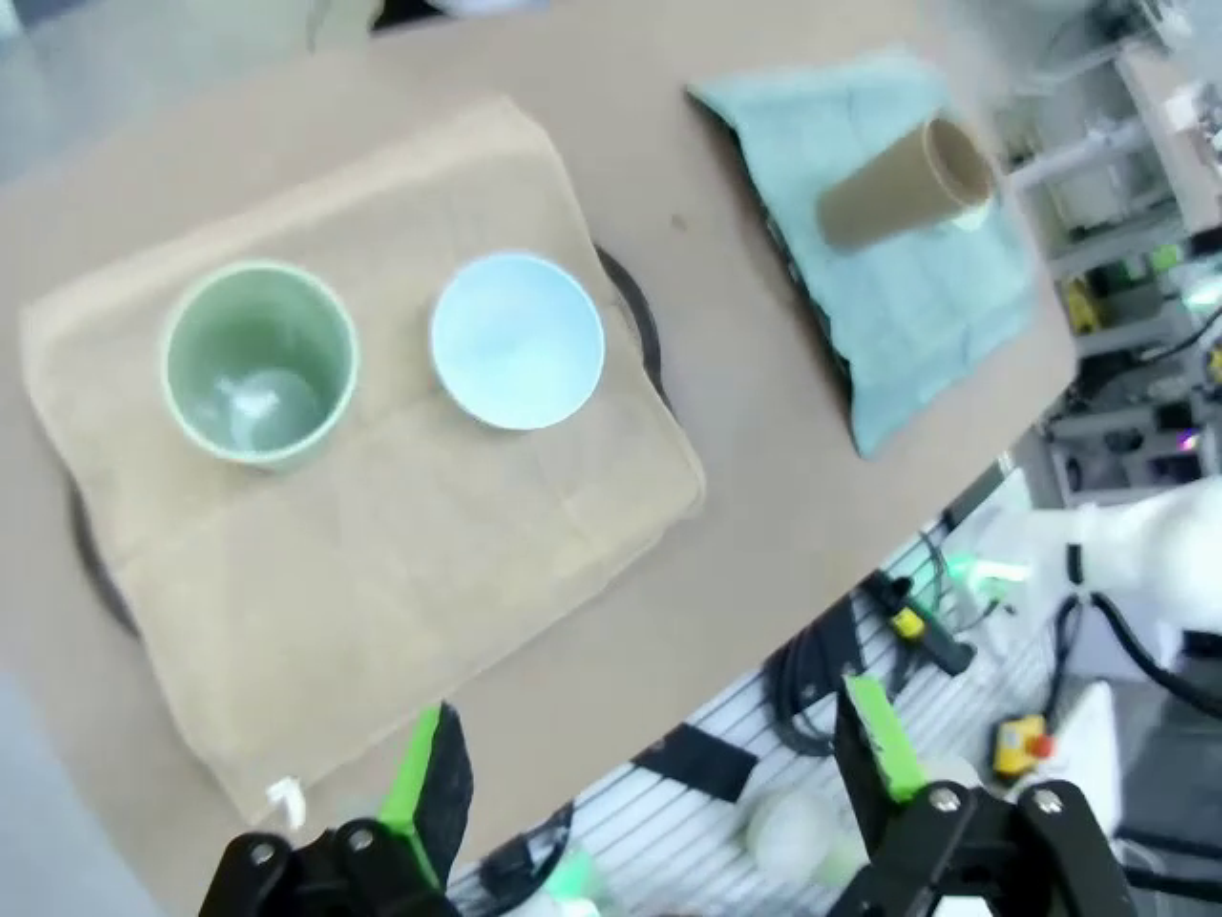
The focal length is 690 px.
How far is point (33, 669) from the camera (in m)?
0.324
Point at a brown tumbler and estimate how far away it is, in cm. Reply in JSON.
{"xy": [930, 176], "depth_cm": 46.8}
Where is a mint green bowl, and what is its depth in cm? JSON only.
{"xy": [260, 352], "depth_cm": 37.0}
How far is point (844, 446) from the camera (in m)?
0.606
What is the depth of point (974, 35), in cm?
248.8
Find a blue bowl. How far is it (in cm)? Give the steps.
Position in the image: (516, 333)
Endpoints: (430, 341), (604, 341)
Span in the image = 604 − 430 = 174 px
Actual span ≈ 11.2 cm
Depth = focal length × actual span / span in the image = 690 × 11.2 / 174 = 44.4 cm
